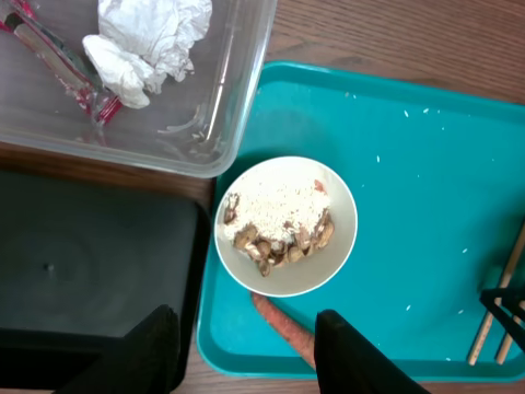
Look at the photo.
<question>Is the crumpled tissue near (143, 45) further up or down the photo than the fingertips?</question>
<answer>Up</answer>
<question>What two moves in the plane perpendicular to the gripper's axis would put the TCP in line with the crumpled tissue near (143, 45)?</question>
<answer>75 mm left / 59 mm up</answer>
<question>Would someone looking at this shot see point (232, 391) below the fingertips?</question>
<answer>Yes</answer>
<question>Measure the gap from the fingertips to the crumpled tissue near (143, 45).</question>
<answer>Approx. 224 mm</answer>
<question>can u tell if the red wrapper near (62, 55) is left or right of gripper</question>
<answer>Left</answer>
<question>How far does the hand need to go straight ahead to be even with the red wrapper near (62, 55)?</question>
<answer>Approx. 173 mm</answer>
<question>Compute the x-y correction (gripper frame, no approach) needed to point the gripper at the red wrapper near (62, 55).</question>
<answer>120 mm left / 55 mm up</answer>
